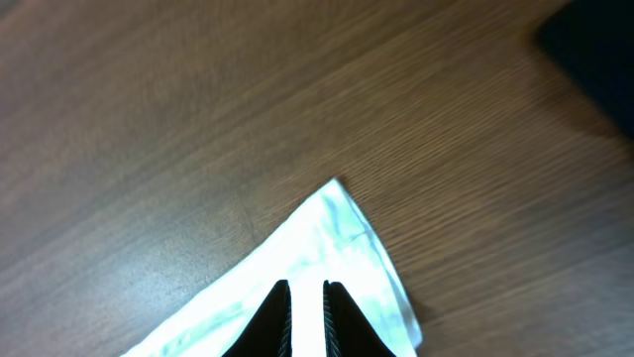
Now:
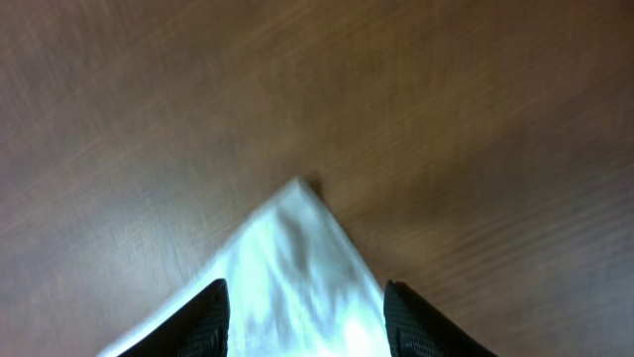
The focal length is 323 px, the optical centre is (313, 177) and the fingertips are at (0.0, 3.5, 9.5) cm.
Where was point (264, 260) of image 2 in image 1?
[313, 225]
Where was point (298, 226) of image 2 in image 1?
[335, 205]
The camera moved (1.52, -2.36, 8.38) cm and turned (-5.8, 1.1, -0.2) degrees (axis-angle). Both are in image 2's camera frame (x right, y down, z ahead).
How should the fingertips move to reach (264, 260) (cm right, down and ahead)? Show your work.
Match in image 1: (313, 225)
Lens distortion: small
Without the rotation = (313, 225) rotated by (5.8, -1.1, 0.2) degrees = (307, 192)
Parallax in y = 192 - 260 = -68 px
Pixels from centre = 192 - 177 = 15 px
Depth = (focal length * move down - pixels from centre * move ahead) / parallax = (323 * (-2.36) - 15 * 8.38) / (-68) = (-762.28 - 125.7) / (-68) = -887.98 / (-68) = 13.1 cm
Right of the camera = (x - centre x) * depth / focal length = (264 - 313) * 13.1 / 323 = -2.0 cm
Down from the camera = (y - centre y) * depth / focal length = (260 - 177) * 13.1 / 323 = 3.4 cm
Offset = (right, down, depth) - fingertips = (-2.0, 3.4, 13.1) - (0.0, 3.5, 9.5) = (-2.0, -0.1, 3.6) cm
Would closing now pinch that exact spot? no
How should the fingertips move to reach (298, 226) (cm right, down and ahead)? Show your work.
Match in image 1: (335, 205)
Lens distortion: small
Without the rotation = (335, 205) rotated by (5.8, -1.1, 0.2) degrees = (329, 172)
Parallax in y = 172 - 226 = -54 px
Pixels from centre = 172 - 177 = -5 px
Depth = (focal length * move down - pixels from centre * move ahead) / parallax = (323 * (-2.36) - (-5) * 8.38) / (-54) = (-762.28 - (-41.9)) / (-54) = -720.38 / (-54) = 13.3 cm
Right of the camera = (x - centre x) * depth / focal length = (298 - 313) * 13.3 / 323 = -0.6 cm
Down from the camera = (y - centre y) * depth / focal length = (226 - 177) * 13.3 / 323 = 2.0 cm
Offset = (right, down, depth) - fingertips = (-0.6, 2.0, 13.3) - (0.0, 3.5, 9.5) = (-0.6, -1.5, 3.8) cm
Would closing now pinch that exact spot? no
